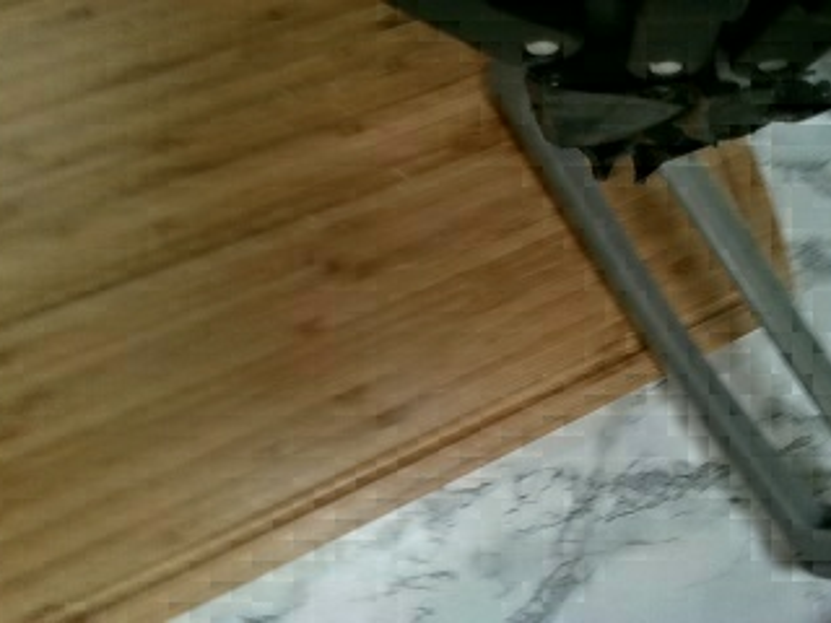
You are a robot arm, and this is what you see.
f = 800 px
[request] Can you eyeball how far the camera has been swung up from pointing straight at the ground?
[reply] 13 degrees.
